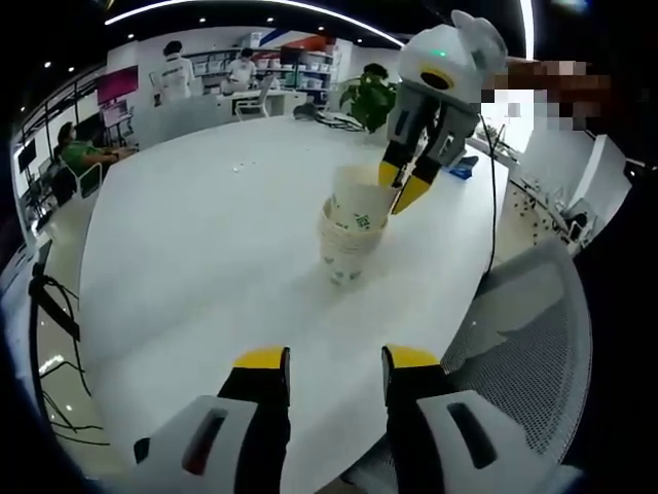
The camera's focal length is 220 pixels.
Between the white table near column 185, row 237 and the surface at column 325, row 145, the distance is 0.567 m.
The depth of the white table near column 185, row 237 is 0.317 m.
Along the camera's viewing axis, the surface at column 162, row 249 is 0.288 m out.
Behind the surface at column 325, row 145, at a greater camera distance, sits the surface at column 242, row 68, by 1.797 m.
